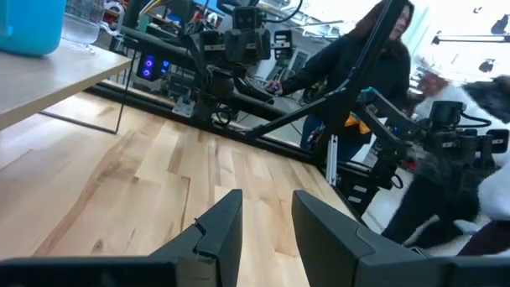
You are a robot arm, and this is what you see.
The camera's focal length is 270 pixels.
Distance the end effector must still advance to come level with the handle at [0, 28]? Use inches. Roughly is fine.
8 inches

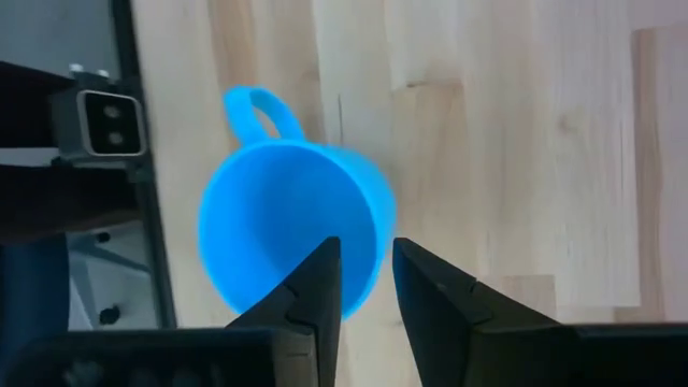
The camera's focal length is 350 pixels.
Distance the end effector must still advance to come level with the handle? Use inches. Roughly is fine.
3 inches

